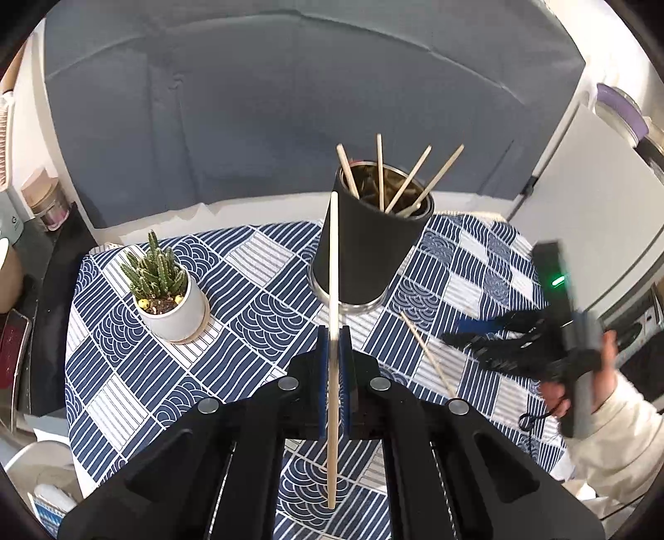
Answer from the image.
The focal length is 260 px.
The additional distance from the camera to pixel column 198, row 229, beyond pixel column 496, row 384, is 12.1 cm.
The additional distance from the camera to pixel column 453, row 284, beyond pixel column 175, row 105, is 16.4 cm.
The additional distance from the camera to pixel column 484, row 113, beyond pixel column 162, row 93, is 17.3 cm.
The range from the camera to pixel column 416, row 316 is 35.2 cm.
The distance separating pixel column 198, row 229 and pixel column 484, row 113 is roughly 62.1 cm.
